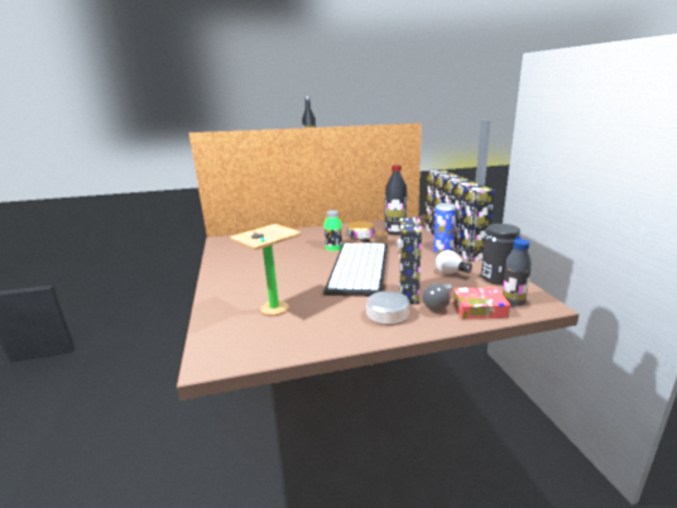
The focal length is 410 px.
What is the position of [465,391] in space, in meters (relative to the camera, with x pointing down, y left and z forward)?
(0.535, -0.498, 1.578)

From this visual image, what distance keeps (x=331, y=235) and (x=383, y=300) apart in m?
0.39

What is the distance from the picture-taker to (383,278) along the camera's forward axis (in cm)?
97.0

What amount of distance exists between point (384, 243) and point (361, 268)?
0.20m

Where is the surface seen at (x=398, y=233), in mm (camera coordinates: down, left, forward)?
(-66, -189, 1284)

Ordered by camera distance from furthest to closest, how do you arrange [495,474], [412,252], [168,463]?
1. [168,463]
2. [495,474]
3. [412,252]

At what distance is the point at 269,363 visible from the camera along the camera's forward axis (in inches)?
27.83

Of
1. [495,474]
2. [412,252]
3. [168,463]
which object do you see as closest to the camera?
[412,252]

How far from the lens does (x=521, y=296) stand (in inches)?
32.85

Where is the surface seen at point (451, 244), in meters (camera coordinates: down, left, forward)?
(-0.026, -0.309, 1.109)

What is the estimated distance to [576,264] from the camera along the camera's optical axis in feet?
4.00

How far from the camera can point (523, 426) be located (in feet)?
4.57

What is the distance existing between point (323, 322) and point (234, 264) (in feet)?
1.32

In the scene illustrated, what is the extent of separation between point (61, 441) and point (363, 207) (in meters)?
1.33

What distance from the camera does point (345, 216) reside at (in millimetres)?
1539

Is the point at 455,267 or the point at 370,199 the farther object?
the point at 370,199

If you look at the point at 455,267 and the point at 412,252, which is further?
the point at 455,267

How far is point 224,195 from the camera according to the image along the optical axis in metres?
1.42

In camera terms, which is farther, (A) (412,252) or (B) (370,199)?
(B) (370,199)

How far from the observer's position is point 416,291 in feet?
2.82

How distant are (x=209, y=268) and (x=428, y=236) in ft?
2.11

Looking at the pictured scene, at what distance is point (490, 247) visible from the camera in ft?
3.01

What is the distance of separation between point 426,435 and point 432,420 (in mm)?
77
